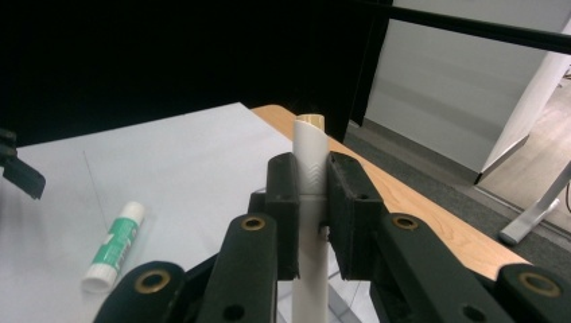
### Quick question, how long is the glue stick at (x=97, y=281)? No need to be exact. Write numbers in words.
Four inches.

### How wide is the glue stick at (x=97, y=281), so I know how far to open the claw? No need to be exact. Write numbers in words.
One inch.

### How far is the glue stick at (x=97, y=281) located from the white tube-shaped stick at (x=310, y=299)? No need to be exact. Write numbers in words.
Ten inches.

